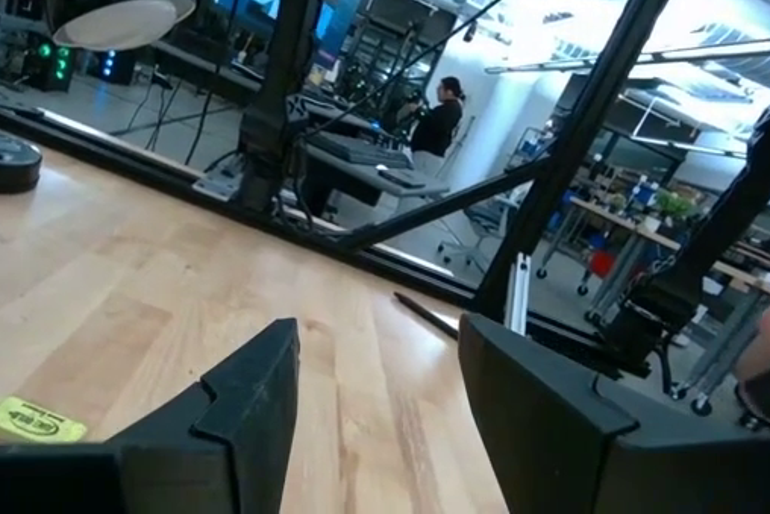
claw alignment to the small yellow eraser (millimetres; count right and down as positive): (-162, 102)
